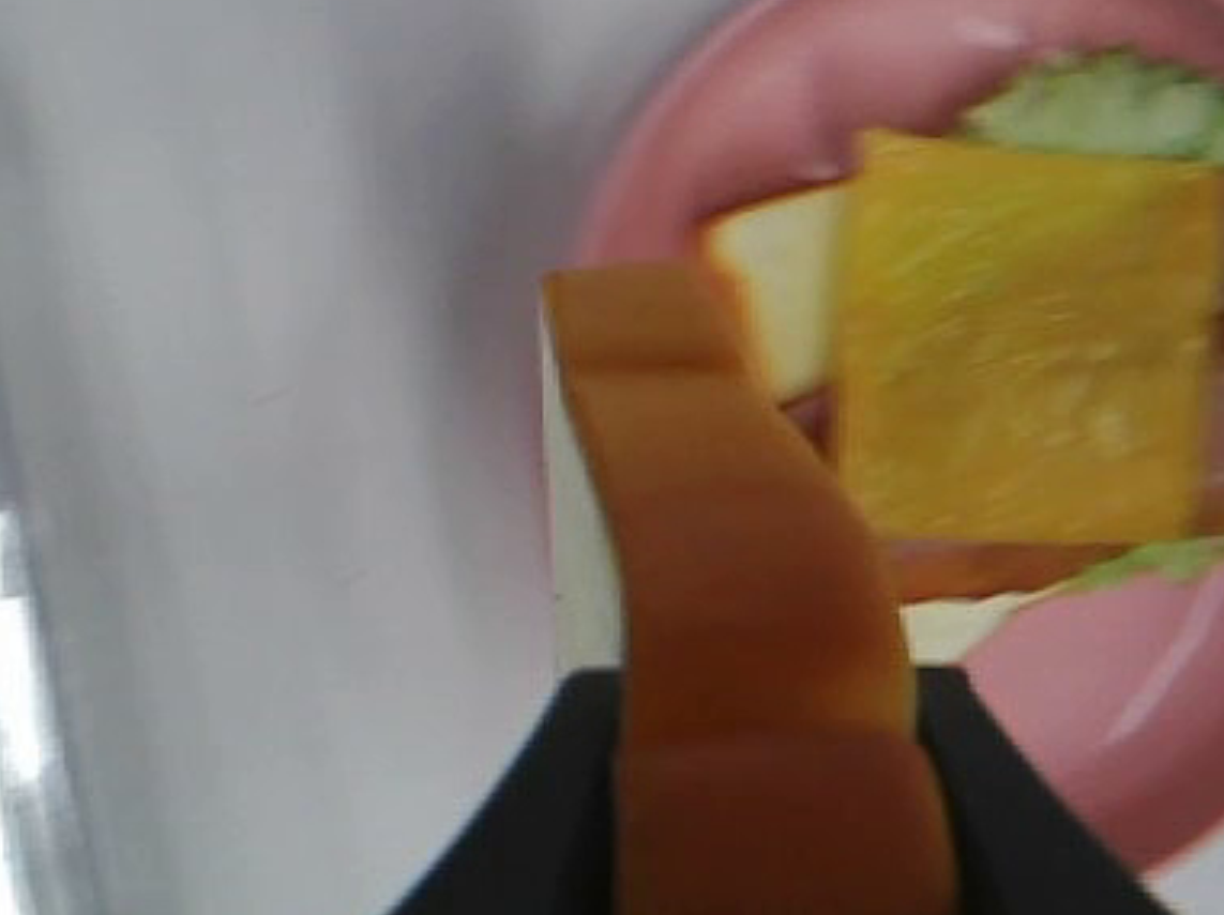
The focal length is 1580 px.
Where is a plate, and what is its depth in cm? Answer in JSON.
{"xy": [1158, 701], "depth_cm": 37.0}
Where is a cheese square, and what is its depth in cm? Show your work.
Position in the image: (1029, 293)
Endpoints: (1005, 542), (1043, 155)
Apparent span = sqrt((1043 - 1005)^2 + (542 - 155)^2) = 389 px
Physical span: about 8.1 cm
Distance = focal length * physical span / apparent span = 1580 * 8.1 / 389 = 32.9 cm
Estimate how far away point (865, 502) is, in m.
0.313
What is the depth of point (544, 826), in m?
0.092
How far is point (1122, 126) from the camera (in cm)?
34.5
